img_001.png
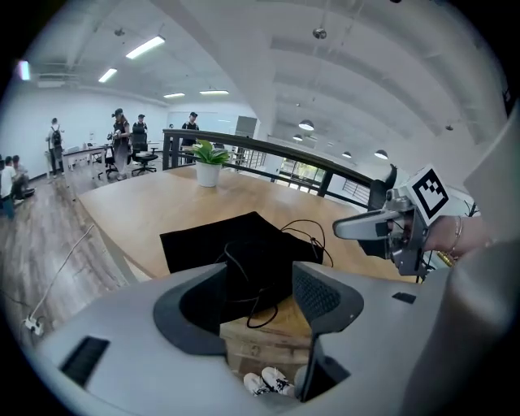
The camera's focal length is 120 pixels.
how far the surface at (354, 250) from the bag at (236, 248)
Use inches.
About 13.7 inches
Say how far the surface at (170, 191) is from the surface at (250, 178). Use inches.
About 20.0 inches
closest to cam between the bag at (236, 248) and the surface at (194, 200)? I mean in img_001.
The bag at (236, 248)
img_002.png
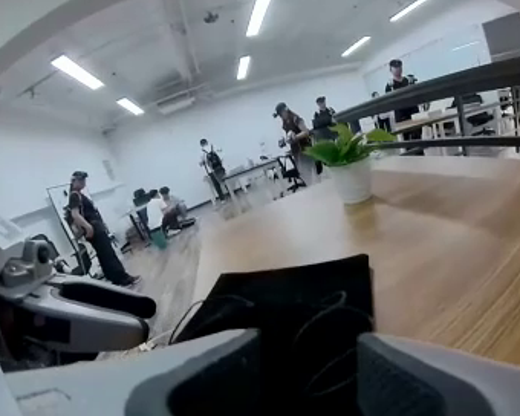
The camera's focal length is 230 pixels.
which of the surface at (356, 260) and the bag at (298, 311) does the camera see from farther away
The surface at (356, 260)
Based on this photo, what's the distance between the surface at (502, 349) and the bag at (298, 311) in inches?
About 7.9 inches
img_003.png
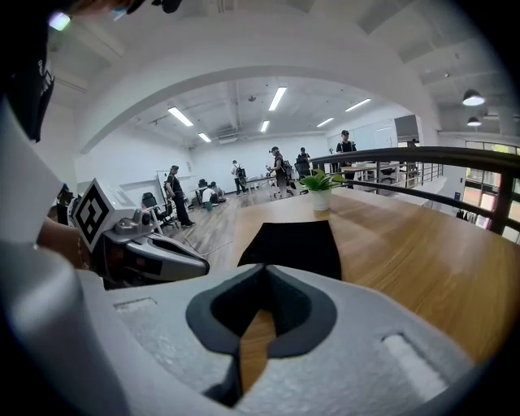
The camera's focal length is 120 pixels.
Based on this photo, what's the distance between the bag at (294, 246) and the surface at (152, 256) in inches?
About 12.2 inches
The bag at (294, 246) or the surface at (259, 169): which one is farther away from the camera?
The surface at (259, 169)
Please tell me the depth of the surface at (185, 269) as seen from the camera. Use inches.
About 4.7 inches
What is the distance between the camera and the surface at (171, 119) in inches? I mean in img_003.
About 110.1 inches
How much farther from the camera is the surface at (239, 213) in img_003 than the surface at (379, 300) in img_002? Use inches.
19.2 inches
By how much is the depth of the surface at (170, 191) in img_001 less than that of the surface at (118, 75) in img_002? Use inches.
134.5 inches
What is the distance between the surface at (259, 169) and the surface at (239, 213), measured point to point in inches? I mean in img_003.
About 206.3 inches
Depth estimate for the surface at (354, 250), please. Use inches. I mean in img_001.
About 12.2 inches
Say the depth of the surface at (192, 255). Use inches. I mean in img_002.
About 120.2 inches
